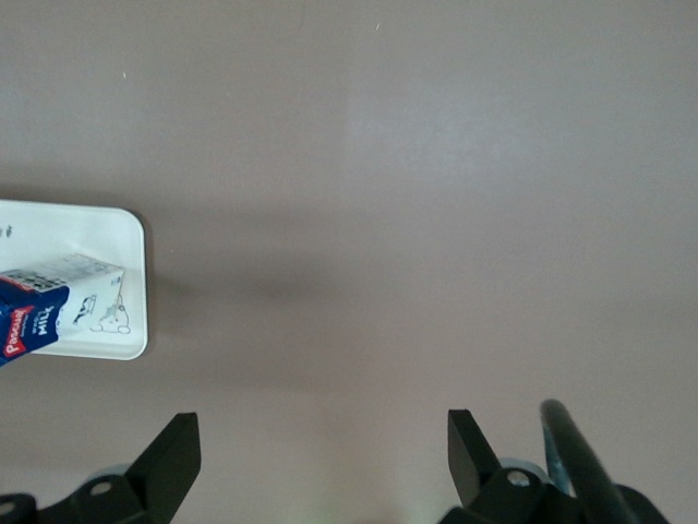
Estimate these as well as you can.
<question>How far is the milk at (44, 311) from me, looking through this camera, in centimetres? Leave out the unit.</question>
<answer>45.9</answer>
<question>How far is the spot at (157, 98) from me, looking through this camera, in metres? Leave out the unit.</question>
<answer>0.542</answer>
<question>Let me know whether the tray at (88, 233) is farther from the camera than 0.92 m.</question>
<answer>No</answer>
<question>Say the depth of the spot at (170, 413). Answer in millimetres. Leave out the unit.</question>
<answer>643</answer>
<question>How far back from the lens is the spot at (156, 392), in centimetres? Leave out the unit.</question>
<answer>63.6</answer>
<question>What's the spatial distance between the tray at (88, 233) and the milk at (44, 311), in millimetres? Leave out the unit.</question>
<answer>153</answer>
